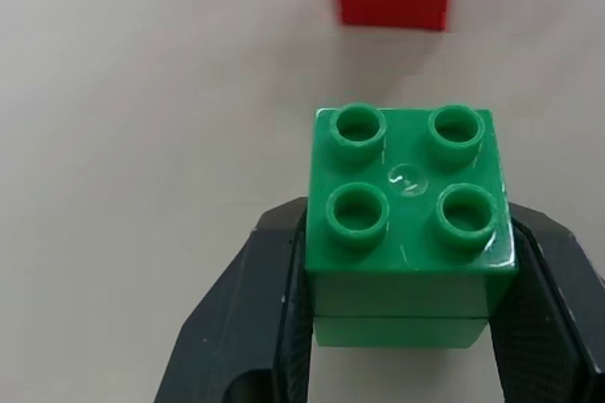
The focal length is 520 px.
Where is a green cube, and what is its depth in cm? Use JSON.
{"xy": [407, 213], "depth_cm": 7.9}
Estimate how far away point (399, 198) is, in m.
0.081
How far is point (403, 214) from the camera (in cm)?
7.9
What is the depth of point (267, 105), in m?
0.143
